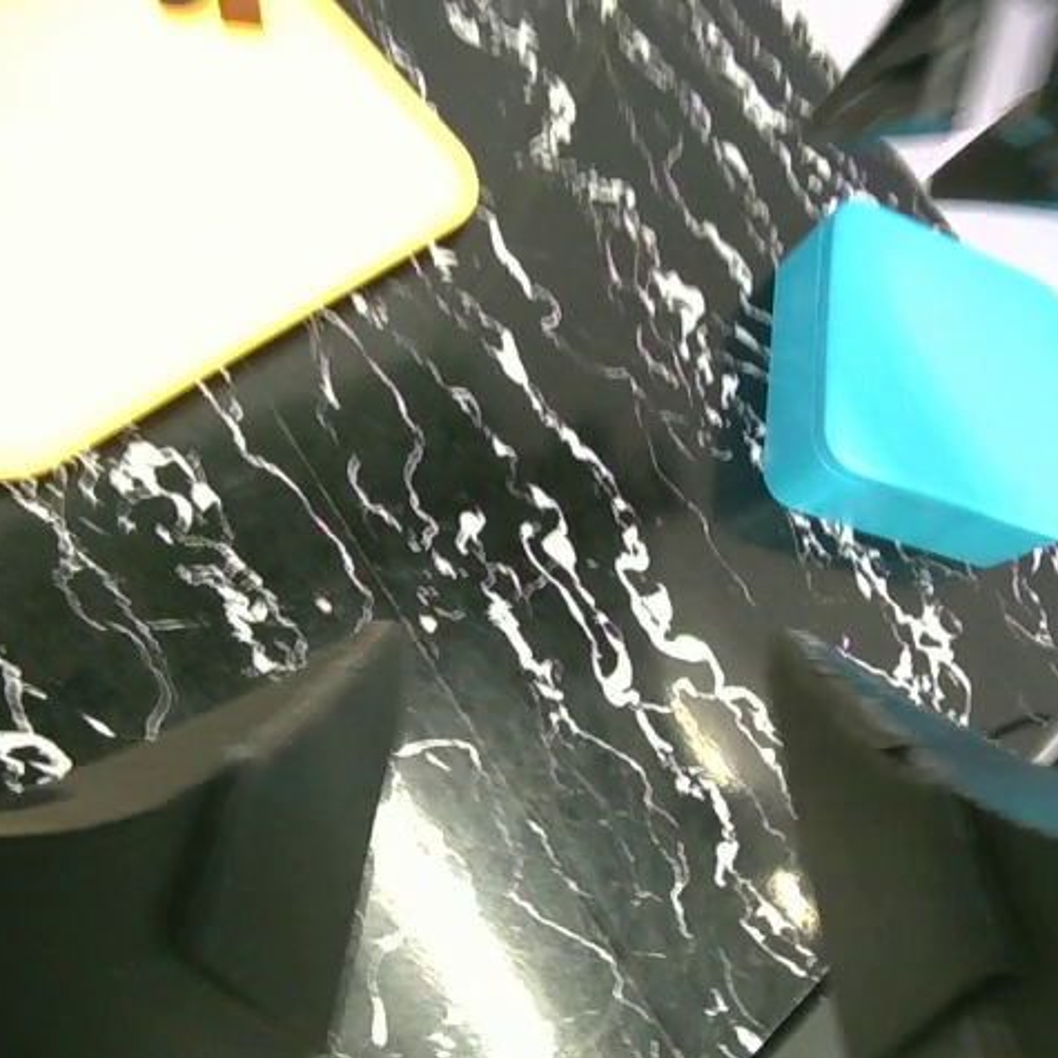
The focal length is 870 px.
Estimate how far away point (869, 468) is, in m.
0.463
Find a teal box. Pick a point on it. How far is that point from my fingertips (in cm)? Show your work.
Where the fingertips would meet: pixel (586, 655), depth ~ 14.9 cm
Teal box: pixel (923, 433), depth ~ 48.1 cm
Forward = object depth - fingertip depth = 48.1 - 14.9 = 33.2 cm
Right of the fingertips ~ 18.3 cm
Down from the fingertips ~ -8.0 cm
Straight-line distance = sqrt(forward**2 + right**2 + down**2) = sqrt(33.2**2 + 18.3**2 + (-8.0)**2) = 38.7 cm
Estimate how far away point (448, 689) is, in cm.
41.2
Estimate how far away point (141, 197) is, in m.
0.425
